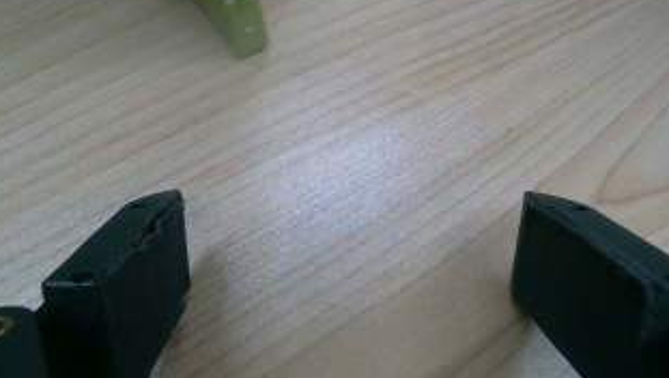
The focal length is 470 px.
Prompt: I'd like the distance from the camera to the point at (140,26). No need to be exact.
Response: 14 centimeters

Prompt: From the camera's point of view, how much farther is the point at (52,136) than the point at (571,306)? No need to be exact.
Response: 4 centimeters

Prompt: Give me the range from the camera to the point at (334,254). No need to be exact.
Response: 11 centimeters

Prompt: How far does the point at (254,372) lie from the point of view of this shot? No need to be exact.
Response: 9 centimeters

